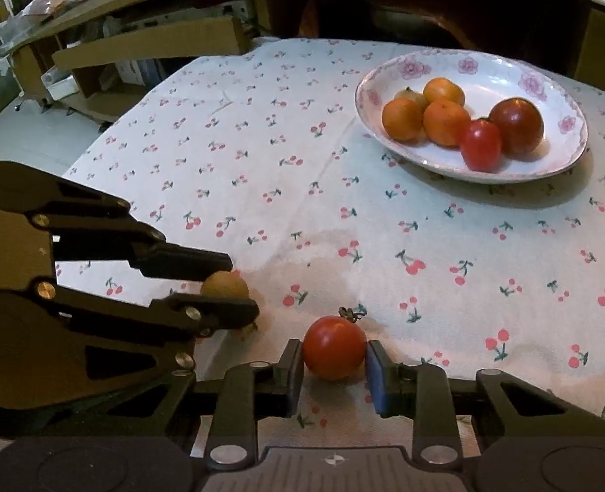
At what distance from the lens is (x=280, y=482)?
0.158 ft

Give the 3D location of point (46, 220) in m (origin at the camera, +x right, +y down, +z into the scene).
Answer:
(-0.104, -0.011, 0.118)

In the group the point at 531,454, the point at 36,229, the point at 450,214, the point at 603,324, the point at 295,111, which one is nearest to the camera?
the point at 531,454

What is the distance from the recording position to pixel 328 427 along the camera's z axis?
0.15m

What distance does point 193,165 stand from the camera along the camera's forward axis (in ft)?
0.96

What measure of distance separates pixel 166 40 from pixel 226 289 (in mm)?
486

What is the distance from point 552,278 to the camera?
0.543ft

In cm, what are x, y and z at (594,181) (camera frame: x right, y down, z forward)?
(21.3, -5.1, 19.8)

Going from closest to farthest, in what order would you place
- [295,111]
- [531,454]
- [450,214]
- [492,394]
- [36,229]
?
[531,454]
[492,394]
[36,229]
[450,214]
[295,111]

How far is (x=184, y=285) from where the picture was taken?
217 millimetres

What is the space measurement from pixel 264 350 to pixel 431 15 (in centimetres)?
40.6

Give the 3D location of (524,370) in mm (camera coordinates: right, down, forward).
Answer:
(106, 59, 141)

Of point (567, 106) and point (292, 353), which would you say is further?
point (567, 106)

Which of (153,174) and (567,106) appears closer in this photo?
(567,106)

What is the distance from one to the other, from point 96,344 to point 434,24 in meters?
0.46

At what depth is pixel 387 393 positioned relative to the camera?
0.09 m

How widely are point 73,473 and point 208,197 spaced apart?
234 millimetres

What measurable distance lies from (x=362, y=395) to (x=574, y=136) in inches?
8.88

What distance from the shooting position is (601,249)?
16.6 cm

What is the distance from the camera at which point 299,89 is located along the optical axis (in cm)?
33.6

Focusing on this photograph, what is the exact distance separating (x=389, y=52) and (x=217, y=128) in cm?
21.0

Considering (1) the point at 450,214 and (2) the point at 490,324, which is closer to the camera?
(2) the point at 490,324

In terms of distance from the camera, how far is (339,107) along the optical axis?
303 millimetres
